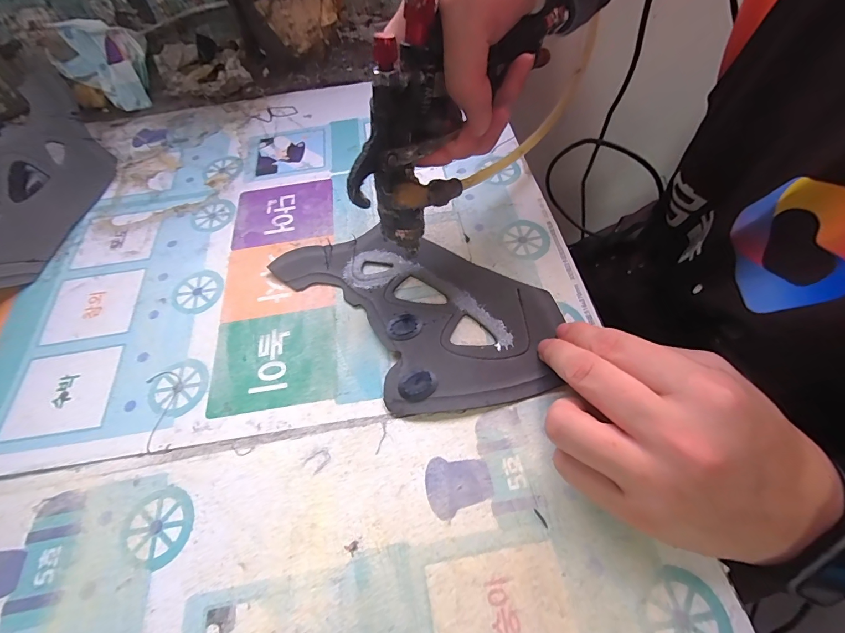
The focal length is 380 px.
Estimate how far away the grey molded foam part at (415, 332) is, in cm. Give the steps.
Endpoints: (270, 262), (559, 385)
Actual size ≈ 22.4 cm
Apparent size = sqrt((559 - 270)^2 + (385 - 262)^2) = 314 px
Distance from the camera = focal length * actual size / apparent size = 380 * 22.4 / 314 = 27.1 cm
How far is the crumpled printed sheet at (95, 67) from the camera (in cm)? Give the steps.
Endpoints: (49, 58), (145, 58)
Actual size ≈ 10.5 cm
Apparent size = 145 - 49 = 96 px
Distance from the camera = focal length * actual size / apparent size = 380 * 10.5 / 96 = 41.6 cm
